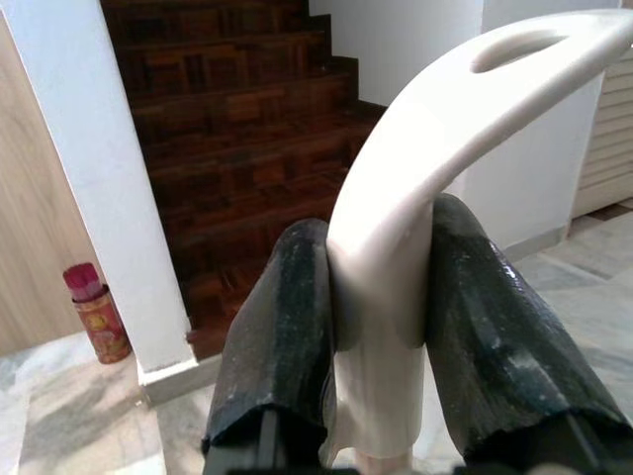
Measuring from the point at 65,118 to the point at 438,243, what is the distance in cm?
87.2

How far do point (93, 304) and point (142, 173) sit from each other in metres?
0.50

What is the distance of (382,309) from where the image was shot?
7.4 cm

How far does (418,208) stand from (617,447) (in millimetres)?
69

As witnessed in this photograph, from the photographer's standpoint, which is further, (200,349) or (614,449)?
(200,349)

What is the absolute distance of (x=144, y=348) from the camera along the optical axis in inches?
38.55

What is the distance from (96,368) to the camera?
1183mm

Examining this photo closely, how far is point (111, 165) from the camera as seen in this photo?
0.81m

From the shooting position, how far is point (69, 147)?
0.78m

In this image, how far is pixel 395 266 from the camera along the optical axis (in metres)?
0.07

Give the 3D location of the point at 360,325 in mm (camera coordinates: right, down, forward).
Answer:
(9, 18, 77)

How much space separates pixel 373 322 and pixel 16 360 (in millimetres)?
1552

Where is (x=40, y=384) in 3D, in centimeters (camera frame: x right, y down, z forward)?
(-79.3, 43.6, 114.8)

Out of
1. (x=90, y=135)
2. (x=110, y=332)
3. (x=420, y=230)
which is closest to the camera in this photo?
(x=420, y=230)

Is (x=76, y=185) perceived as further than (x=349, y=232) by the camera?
Yes

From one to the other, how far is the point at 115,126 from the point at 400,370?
85.1cm

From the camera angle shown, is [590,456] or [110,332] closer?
[590,456]

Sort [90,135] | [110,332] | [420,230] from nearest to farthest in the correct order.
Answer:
[420,230] → [90,135] → [110,332]

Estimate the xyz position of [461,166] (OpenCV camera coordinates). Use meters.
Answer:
(0.022, -0.010, 0.061)

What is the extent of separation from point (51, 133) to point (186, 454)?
74.2 centimetres

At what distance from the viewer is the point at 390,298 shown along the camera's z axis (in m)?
0.07

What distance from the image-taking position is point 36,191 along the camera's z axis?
112.5 cm

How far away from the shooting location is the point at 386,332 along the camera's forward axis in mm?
78
